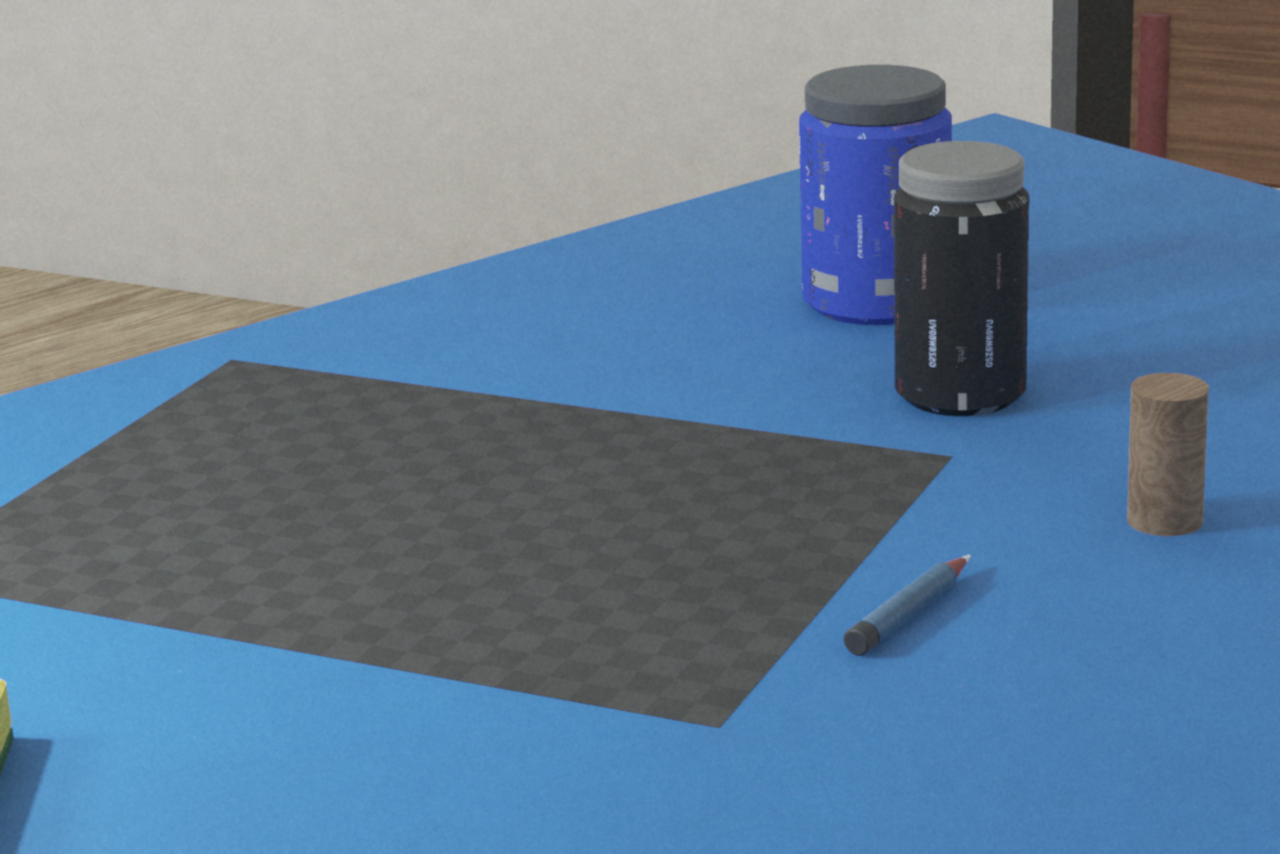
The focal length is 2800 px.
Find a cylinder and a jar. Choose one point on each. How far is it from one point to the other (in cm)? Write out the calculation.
Cylinder: at (1167, 454), depth ≈ 127.3 cm
Jar: at (961, 278), depth ≈ 139.7 cm
Offset across the image ≈ 11.7 cm
Depth offset = 139.7 - 127.3 = 12.4 cm
Total distance = √(offset across the image² + depth offset²) = √(11.7² + 12.4²) = 17.0 cm
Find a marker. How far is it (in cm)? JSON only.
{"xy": [903, 606], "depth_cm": 120.8}
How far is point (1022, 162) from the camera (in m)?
1.401
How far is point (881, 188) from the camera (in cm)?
152.3
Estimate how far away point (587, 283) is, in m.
1.643
